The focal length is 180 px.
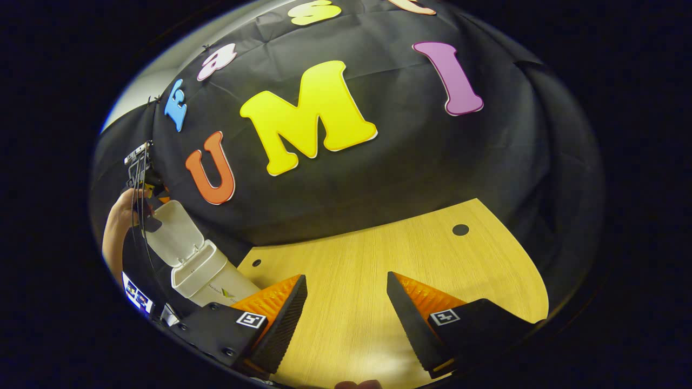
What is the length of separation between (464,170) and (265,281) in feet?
2.658

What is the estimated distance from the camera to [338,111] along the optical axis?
15.81 inches

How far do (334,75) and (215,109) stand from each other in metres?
0.470

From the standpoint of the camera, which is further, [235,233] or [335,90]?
[235,233]

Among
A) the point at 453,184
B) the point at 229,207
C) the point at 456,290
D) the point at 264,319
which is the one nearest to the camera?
the point at 264,319

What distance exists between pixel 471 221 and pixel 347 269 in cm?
43.9

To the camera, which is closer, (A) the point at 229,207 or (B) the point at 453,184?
(B) the point at 453,184

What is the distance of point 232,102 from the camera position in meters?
0.412

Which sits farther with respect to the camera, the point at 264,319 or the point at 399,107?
the point at 399,107

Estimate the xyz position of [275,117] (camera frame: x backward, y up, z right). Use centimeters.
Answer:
(-42.4, 27.2, -20.8)

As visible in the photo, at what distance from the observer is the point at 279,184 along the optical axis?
0.524m

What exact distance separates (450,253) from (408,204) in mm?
229

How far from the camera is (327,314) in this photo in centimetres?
34.4

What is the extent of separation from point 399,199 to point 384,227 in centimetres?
14.3

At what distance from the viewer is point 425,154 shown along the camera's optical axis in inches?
17.30

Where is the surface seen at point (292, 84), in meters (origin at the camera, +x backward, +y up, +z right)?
(-0.375, 0.377, -0.154)

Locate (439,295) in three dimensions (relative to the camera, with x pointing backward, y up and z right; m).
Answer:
(-0.092, -0.077, 0.066)

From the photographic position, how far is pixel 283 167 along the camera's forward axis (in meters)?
0.495

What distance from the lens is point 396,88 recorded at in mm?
354

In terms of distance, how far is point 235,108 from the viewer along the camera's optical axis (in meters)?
0.420

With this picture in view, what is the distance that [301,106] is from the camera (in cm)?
40.3

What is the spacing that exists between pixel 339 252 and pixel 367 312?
0.272 meters

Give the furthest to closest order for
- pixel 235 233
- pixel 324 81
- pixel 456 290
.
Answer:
pixel 235 233, pixel 324 81, pixel 456 290
